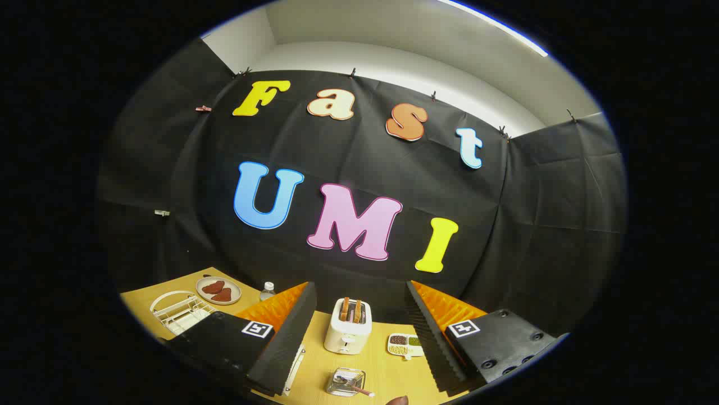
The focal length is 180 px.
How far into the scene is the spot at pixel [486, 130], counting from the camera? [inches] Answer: 35.3 in.
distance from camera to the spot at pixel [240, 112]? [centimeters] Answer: 70.2 cm.
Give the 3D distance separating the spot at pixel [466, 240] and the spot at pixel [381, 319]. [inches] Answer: 25.2 in.
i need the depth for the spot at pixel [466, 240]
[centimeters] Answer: 85.3 cm.
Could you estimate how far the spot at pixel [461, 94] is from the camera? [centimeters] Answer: 90.3 cm.
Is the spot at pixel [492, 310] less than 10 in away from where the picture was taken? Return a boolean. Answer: False
